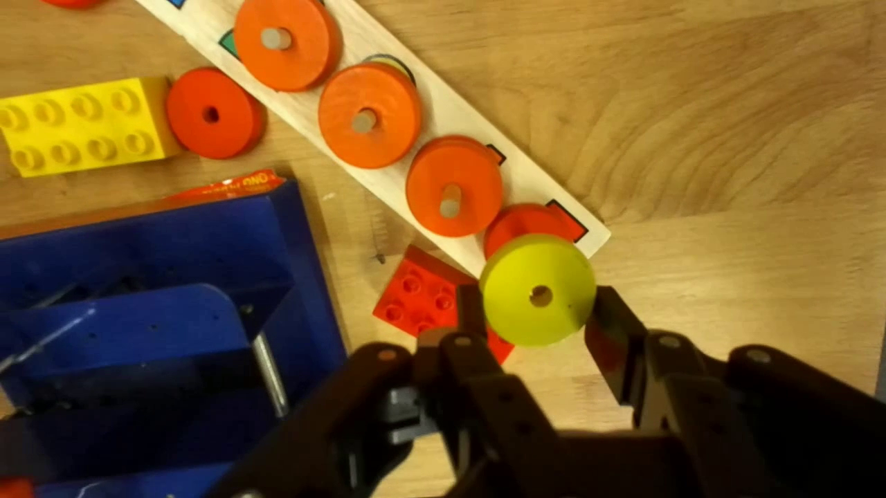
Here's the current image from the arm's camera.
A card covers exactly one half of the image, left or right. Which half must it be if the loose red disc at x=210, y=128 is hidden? Left.
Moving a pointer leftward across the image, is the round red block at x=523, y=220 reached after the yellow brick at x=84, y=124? No.
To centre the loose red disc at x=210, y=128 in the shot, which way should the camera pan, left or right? Left.
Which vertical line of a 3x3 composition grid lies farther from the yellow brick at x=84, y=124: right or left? Right.
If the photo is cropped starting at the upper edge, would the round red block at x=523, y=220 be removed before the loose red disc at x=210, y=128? No.
